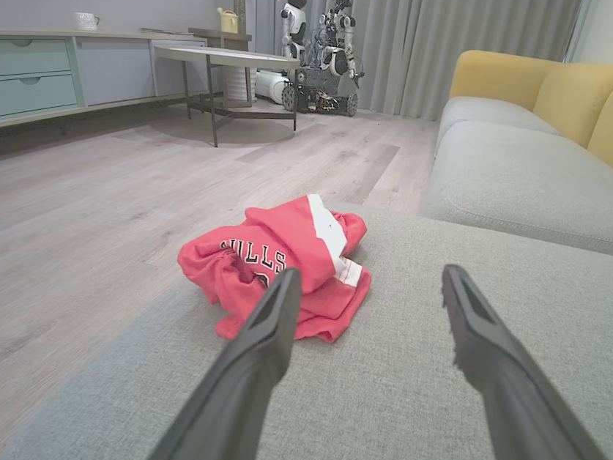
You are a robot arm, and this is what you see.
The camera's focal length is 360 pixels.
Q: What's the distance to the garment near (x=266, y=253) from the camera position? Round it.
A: Somewhere near 30 cm.
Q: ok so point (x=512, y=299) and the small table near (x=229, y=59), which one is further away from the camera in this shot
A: That's the small table near (x=229, y=59).
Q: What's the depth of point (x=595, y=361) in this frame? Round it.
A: Maybe 25 cm.
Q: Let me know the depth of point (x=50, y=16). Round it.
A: Roughly 209 cm from the viewpoint.
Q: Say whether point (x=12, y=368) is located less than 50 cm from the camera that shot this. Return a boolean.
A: False
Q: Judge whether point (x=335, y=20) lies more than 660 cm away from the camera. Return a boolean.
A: False
